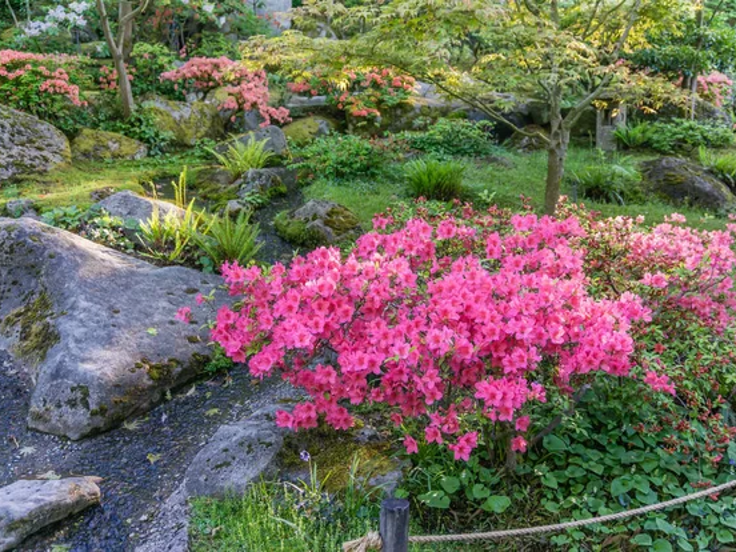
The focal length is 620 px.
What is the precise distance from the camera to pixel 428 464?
2.94m

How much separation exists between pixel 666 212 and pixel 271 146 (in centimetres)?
533

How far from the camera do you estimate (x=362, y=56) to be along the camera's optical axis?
5.22 metres

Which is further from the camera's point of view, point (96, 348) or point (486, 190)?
point (486, 190)

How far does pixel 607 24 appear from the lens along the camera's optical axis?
6.13 meters

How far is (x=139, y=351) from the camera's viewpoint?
12.9 ft

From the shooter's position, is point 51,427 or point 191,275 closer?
point 51,427

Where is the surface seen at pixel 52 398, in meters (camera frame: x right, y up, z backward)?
(-1.81, -0.70, -3.56)

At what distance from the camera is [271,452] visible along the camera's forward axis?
3058 millimetres

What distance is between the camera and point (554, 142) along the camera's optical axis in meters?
6.13

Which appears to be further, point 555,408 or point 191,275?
point 191,275

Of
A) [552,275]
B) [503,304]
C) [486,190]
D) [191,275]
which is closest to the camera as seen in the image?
[503,304]

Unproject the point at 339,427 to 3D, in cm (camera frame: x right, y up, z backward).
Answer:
(-13, -71, -290)

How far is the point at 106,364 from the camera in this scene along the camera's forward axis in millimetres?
3717

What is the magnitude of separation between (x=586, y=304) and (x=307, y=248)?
13.0 ft

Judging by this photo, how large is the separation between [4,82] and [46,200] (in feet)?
13.7

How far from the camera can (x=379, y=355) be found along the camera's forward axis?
2.40 m

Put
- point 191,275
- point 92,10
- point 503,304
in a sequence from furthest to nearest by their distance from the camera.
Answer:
point 92,10
point 191,275
point 503,304

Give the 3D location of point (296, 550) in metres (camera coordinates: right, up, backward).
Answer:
(-0.30, -1.14, -2.57)

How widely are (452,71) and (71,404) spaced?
13.4 ft

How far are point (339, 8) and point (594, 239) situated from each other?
2753mm

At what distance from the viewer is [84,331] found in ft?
12.8

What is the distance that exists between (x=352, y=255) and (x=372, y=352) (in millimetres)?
499
